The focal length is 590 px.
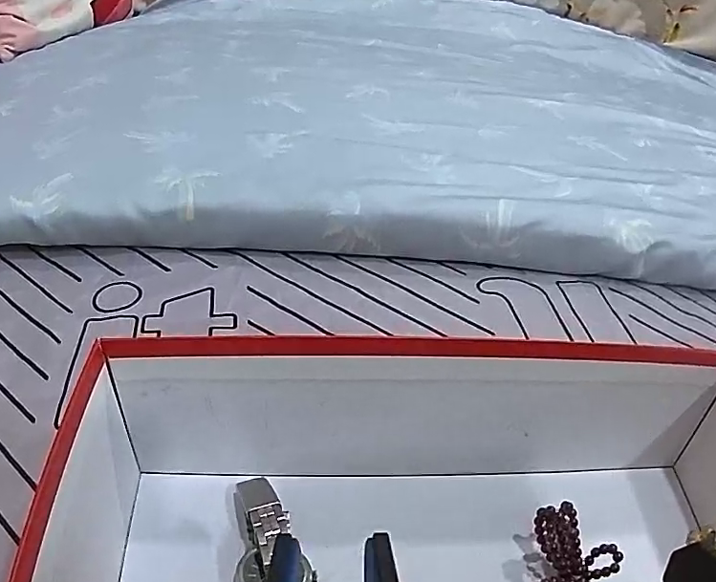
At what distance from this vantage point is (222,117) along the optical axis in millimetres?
422

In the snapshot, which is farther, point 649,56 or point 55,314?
point 649,56

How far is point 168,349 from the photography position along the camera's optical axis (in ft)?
0.56

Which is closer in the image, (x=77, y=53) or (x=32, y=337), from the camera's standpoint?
(x=32, y=337)

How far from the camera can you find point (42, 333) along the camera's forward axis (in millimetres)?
263

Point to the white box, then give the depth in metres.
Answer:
(407, 437), 0.197 metres

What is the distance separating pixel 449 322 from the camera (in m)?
0.29

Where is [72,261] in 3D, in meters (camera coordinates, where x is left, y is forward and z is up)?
(0.165, 0.314, 0.022)

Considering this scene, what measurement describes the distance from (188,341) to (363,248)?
6.65 inches

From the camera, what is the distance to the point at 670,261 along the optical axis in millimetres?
331

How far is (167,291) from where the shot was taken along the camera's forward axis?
11.71 inches

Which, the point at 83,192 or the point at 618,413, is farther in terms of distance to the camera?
the point at 83,192

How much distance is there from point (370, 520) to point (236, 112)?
0.34 meters

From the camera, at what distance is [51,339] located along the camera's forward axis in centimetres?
26.0

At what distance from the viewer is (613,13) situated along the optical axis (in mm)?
970

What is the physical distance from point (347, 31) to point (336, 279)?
55.3cm

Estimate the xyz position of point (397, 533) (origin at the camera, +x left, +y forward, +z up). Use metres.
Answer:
(-0.014, 0.189, -0.083)

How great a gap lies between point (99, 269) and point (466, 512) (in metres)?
0.23
